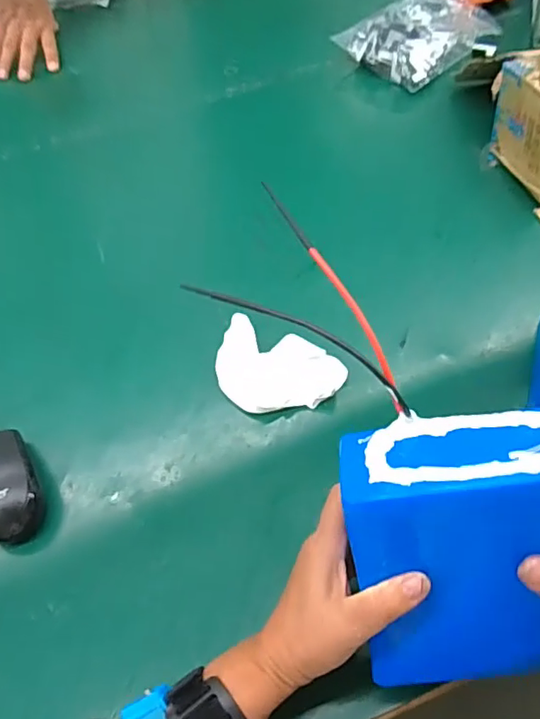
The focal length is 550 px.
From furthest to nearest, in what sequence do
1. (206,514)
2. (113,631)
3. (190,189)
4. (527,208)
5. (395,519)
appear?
(190,189) > (527,208) > (206,514) > (113,631) > (395,519)

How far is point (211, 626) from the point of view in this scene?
38.0 cm

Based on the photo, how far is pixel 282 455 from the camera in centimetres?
47.0

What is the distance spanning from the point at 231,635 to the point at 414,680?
13.8cm

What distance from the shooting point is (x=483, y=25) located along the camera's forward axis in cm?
87.5

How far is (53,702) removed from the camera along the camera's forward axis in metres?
0.361

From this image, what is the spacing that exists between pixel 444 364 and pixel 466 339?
41 mm

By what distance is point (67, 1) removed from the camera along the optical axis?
109.0cm

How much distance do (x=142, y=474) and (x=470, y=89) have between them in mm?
664

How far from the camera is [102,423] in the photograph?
0.516 m

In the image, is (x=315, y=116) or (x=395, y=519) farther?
(x=315, y=116)

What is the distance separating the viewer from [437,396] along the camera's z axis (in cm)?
48.6

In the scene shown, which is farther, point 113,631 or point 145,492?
point 145,492

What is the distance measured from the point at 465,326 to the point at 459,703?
76.0cm

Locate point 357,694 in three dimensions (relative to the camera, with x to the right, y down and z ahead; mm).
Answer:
(58, 226, 329)

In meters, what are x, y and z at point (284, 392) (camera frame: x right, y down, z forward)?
(0.015, 0.034, 0.505)

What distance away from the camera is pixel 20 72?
3.151 feet

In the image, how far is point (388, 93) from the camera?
33.11 inches

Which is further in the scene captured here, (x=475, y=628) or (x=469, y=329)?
(x=469, y=329)

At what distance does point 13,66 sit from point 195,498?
31.76 inches

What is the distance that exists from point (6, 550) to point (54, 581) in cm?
5.3

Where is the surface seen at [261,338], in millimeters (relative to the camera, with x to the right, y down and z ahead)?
(-5, -14, 530)

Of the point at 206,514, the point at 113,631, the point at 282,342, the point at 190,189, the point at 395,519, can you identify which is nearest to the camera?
the point at 395,519
